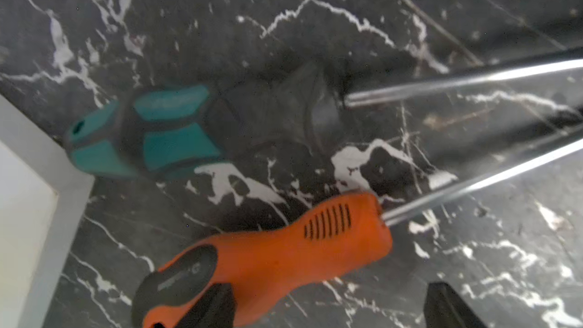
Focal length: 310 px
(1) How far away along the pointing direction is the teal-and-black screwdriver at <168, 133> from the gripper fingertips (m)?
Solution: 0.015 metres.
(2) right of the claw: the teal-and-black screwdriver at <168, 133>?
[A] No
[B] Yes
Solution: [A] No
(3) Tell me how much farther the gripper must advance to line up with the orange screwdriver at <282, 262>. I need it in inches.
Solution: 0.2 inches.
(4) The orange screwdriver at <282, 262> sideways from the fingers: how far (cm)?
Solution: 1.5 centimetres left.
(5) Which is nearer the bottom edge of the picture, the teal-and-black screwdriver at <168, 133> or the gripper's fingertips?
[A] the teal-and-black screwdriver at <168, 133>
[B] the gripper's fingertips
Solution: [B] the gripper's fingertips
